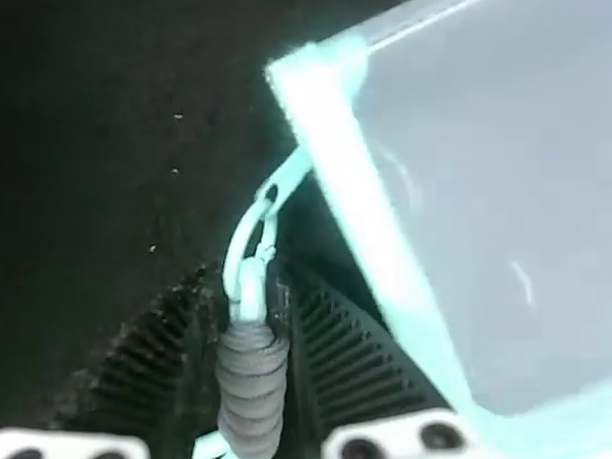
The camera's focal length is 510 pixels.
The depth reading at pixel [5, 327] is five inches.
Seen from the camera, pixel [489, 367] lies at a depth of six inches.
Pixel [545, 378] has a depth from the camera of six inches.
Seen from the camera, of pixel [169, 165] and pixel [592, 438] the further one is pixel [592, 438].
